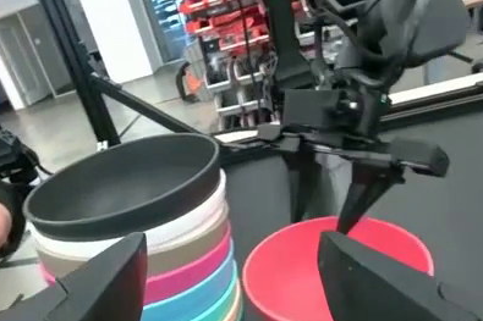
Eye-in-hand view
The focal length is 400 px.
Please state the horizontal and vertical adjustment that aligns the gripper's axis with the red plastic bowl at (283, 282).
right: 7.3 centimetres / down: 16.5 centimetres

Is the black bowl at (133, 186) leftward or rightward of the gripper?
left

How much more must the gripper move forward for its fingers to be level with the red plastic bowl at (283, 282)?
21.8 centimetres

Report the distance the black bowl at (133, 186) lies ahead of the fingertips along the gripper's heading.
23.0 centimetres

